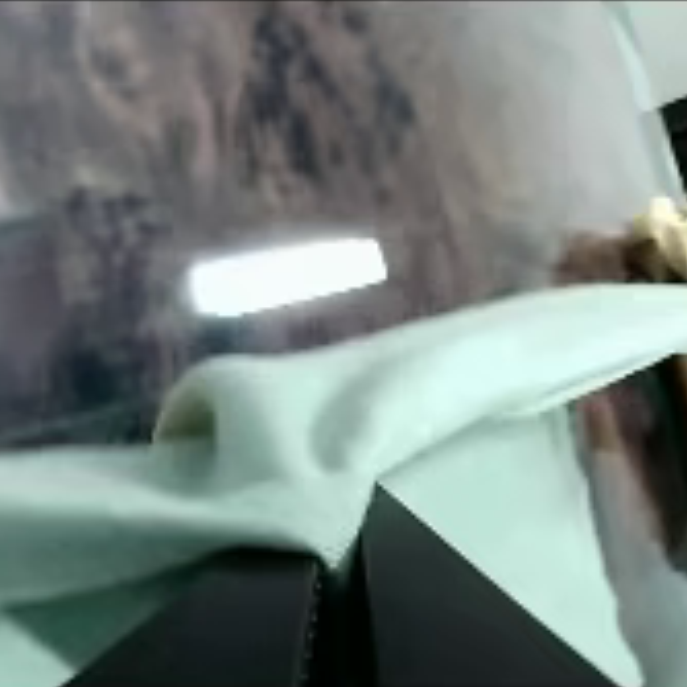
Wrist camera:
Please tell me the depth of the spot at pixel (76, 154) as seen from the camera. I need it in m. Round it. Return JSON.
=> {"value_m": 0.41}
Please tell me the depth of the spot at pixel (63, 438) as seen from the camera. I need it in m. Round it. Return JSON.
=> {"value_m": 0.37}
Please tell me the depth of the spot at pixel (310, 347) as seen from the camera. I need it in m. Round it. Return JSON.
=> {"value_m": 0.50}
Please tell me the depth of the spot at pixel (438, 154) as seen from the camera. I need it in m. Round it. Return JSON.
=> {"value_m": 0.66}
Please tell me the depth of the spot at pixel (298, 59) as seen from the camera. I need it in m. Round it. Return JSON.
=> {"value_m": 0.55}
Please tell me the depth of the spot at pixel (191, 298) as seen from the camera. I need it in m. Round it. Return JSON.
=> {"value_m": 0.44}
